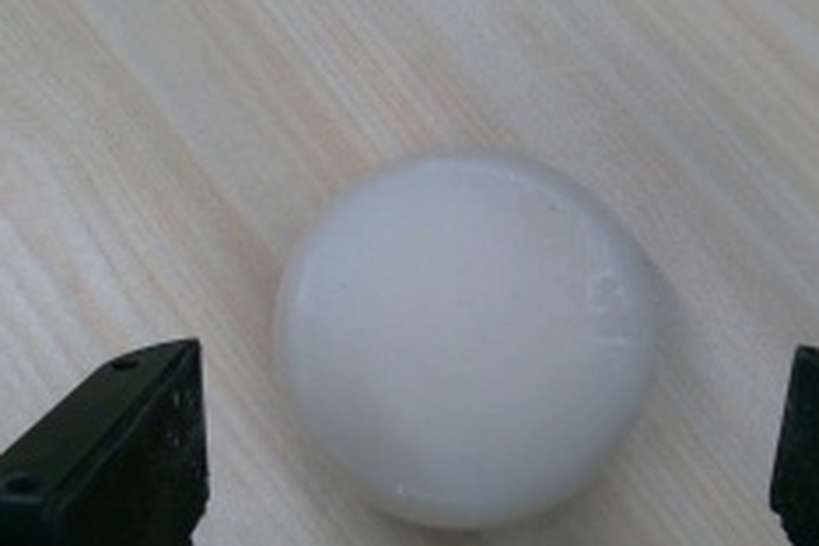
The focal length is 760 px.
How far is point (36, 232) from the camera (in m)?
0.161
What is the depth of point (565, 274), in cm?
12.3
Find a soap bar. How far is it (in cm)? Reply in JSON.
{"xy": [470, 362], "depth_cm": 12.1}
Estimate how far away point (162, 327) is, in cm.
16.0
